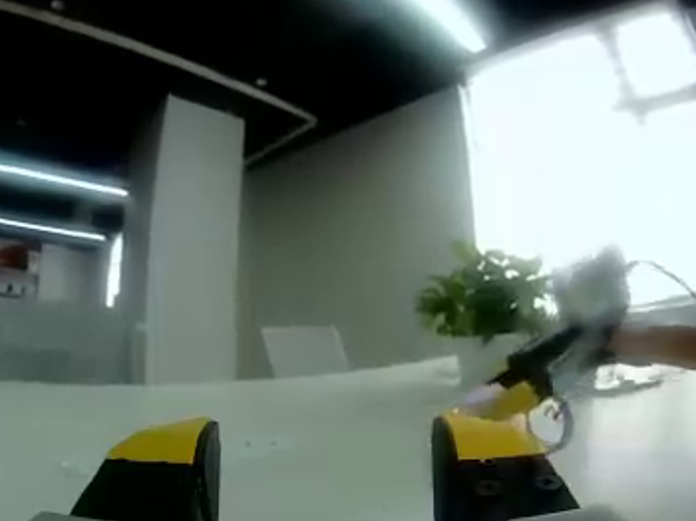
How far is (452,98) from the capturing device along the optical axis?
2.696 m

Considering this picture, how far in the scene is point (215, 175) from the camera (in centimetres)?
301.0

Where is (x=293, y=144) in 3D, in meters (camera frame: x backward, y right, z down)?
(-3.894, -0.517, -1.109)

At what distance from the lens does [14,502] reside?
21.2 cm

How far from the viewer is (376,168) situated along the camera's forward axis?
10.315 feet

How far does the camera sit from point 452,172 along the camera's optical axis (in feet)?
8.753

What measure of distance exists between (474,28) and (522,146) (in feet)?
2.466

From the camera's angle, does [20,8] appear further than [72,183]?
No

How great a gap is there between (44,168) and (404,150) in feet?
11.893

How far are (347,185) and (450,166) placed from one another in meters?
0.958

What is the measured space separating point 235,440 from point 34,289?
473.8 centimetres

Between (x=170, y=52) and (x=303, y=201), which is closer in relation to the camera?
(x=170, y=52)

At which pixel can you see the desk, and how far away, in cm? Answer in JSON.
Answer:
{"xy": [299, 452], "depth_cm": 48.7}

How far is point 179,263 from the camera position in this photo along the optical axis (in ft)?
8.951

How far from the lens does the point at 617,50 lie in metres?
1.864

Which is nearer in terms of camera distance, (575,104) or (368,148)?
(575,104)

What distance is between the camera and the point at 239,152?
125.84 inches

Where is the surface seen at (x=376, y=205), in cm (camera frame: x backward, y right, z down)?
(-310.1, 21.5, -40.2)
